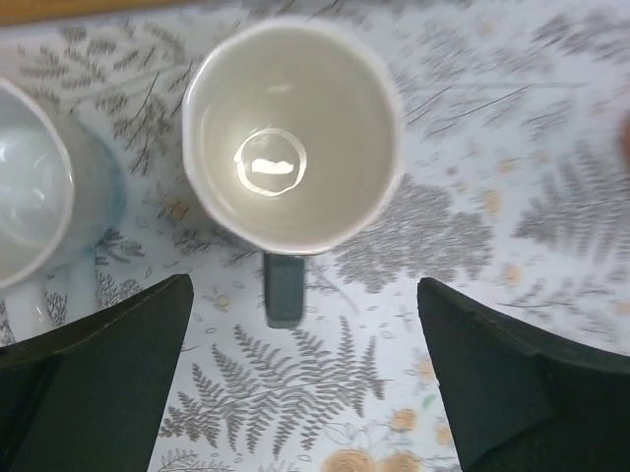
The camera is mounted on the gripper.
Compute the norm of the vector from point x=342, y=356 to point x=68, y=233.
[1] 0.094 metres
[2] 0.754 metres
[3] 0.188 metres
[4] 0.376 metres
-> 3
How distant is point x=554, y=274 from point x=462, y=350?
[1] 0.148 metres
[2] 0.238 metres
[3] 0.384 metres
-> 2
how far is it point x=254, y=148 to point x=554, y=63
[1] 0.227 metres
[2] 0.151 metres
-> 1
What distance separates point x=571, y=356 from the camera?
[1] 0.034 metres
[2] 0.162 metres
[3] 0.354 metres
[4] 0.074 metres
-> 4
